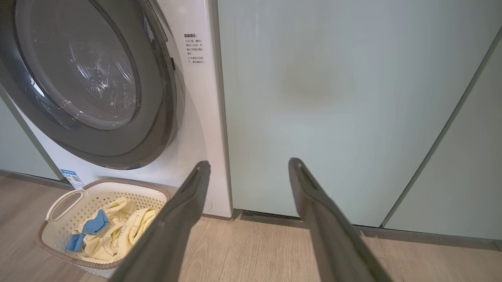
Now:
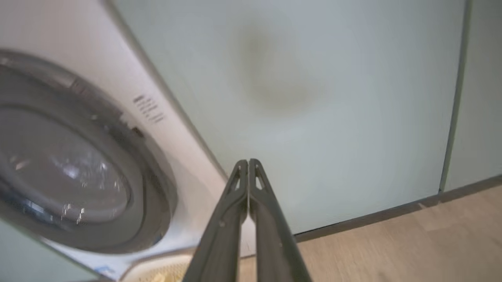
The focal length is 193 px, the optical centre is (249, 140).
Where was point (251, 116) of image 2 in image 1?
[272, 95]
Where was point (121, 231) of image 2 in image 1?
[110, 143]
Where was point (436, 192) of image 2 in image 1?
[377, 226]
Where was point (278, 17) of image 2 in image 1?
[333, 28]
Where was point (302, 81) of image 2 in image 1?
[326, 87]
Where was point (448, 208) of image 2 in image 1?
[382, 243]
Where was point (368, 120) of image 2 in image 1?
[358, 142]
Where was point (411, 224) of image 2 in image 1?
hidden
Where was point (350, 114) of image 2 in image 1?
[347, 131]
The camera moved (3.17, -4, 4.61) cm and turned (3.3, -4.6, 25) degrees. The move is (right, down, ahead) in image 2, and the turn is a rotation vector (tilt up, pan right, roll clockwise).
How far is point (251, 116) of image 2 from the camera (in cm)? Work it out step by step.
Match in image 1: (272, 95)
Lens distortion: small
With the camera's turn undone = (272, 95) rotated by (-3.3, 4.6, -25) degrees = (268, 97)
Shift in y = 97 - 116 = -19 px
Pixels from centre = 97 - 140 = -43 px
Depth = (focal length * move down - pixels from centre * move ahead) / shift = (193 * (-4) - (-43) * 4.61) / (-19) = (-772 - (-198.23)) / (-19) = -573.77 / (-19) = 30.2 cm
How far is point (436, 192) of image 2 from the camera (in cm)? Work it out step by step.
Match in image 1: (377, 226)
Lens distortion: too large to triangulate
Depth ~ 42.2 cm
